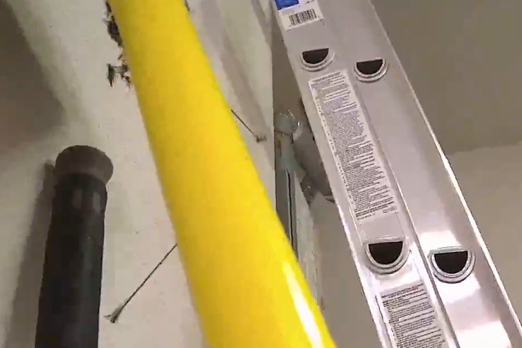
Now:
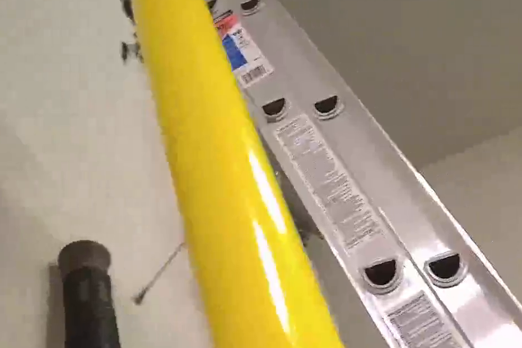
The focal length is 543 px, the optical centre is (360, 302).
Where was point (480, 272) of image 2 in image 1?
[484, 274]
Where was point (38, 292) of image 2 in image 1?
[29, 189]
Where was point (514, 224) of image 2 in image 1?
[520, 233]
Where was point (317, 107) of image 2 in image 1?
[359, 67]
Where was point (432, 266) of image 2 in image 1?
[437, 257]
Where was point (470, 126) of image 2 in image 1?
[500, 125]
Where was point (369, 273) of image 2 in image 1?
[372, 249]
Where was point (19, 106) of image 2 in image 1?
out of view
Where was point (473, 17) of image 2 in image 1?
out of view
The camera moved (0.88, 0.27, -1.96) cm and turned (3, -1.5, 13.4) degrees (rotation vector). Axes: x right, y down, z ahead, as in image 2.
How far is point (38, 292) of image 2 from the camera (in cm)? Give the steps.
Match in image 1: (29, 189)
Lens distortion: too large to triangulate
Estimated depth ≈ 38.2 cm
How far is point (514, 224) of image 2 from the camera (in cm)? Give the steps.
Match in image 1: (520, 233)
Lens distortion: small
Without the rotation = (520, 233) rotated by (-3, 1.5, -13.4) degrees = (517, 224)
Disparity in x = 517 - 514 = 3 px, too small to triangulate
Estimated depth ≈ 299.7 cm
